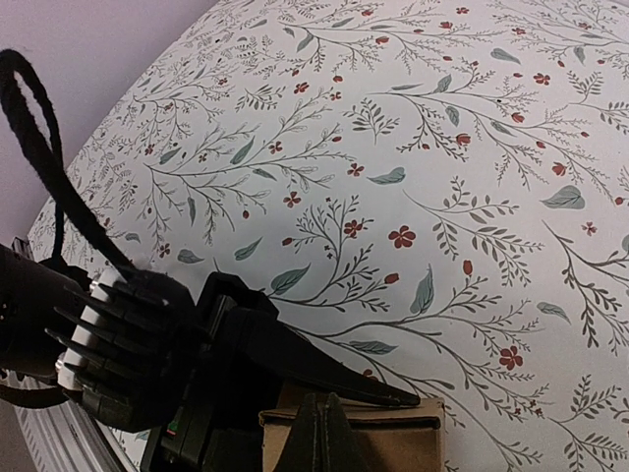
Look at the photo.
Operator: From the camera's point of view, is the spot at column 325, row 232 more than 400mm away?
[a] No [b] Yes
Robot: a
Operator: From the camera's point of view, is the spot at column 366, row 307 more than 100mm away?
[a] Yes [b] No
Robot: a
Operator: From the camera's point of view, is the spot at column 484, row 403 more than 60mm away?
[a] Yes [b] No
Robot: a
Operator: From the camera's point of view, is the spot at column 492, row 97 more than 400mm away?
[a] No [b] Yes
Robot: a
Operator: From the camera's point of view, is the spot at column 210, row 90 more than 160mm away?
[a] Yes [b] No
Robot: a
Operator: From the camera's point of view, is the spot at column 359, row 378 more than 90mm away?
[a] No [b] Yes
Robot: b
